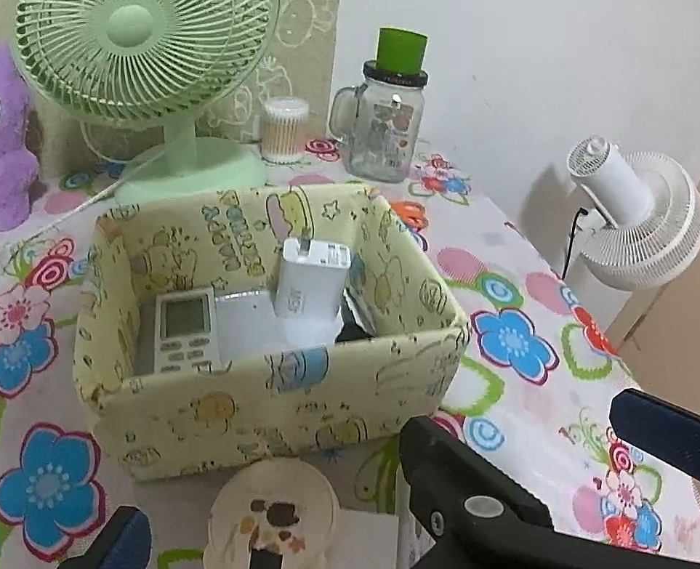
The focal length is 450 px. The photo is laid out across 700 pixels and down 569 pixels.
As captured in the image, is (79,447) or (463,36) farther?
(463,36)

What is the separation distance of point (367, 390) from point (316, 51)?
49.2 centimetres

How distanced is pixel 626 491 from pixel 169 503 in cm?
33.3

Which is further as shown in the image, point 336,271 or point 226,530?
point 336,271

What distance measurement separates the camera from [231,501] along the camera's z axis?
0.721 feet

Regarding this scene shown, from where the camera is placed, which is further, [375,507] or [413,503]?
[375,507]

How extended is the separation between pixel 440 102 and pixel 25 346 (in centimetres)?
63.8

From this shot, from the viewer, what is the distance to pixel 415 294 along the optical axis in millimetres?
269

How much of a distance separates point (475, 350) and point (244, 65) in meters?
0.302

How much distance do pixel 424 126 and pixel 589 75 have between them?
37.1 centimetres

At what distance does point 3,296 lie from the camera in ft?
1.074

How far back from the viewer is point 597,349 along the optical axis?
0.387 meters

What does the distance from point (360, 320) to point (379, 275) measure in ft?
0.176

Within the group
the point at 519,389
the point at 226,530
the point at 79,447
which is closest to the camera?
the point at 226,530

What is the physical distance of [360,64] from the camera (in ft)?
1.889

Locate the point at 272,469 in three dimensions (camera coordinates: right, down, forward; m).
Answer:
(-0.043, 0.103, 0.232)

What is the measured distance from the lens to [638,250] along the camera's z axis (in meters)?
0.663

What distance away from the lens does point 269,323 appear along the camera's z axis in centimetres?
32.6

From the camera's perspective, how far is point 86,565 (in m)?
0.067

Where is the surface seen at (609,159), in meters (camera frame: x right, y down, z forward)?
(0.418, -0.226, 0.623)

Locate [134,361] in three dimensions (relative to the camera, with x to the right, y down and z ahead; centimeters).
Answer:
(-14.1, 4.6, 26.6)

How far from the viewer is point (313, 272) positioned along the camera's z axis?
30.6cm

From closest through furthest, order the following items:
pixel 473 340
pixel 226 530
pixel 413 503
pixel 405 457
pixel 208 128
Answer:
pixel 413 503
pixel 405 457
pixel 226 530
pixel 473 340
pixel 208 128
